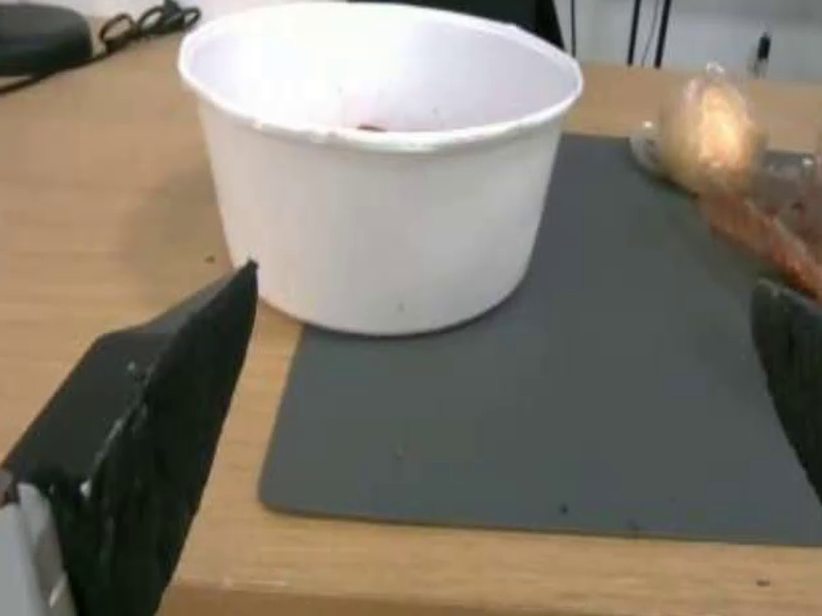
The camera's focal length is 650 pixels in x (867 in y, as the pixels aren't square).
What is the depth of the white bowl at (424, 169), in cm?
34.3
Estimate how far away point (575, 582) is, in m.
0.255
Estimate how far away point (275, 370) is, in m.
0.330
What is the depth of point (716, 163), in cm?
49.6
